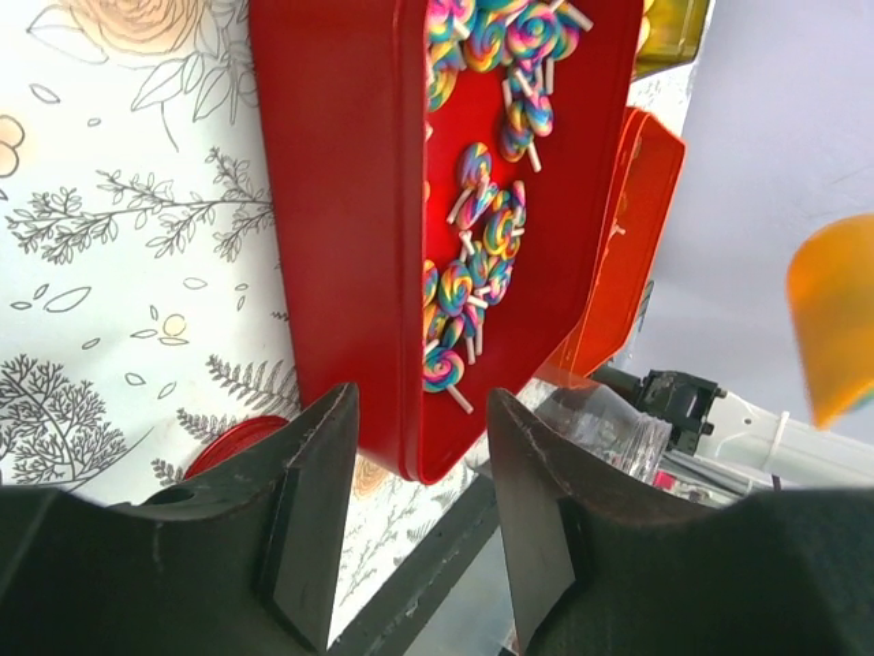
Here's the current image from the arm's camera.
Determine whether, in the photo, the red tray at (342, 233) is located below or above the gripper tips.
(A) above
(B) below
(A) above
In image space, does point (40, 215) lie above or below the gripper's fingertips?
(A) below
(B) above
(B) above
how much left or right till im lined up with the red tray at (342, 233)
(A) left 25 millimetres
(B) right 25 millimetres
(A) left 25 millimetres
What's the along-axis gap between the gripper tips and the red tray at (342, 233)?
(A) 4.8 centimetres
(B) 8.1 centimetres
(A) 4.8 centimetres
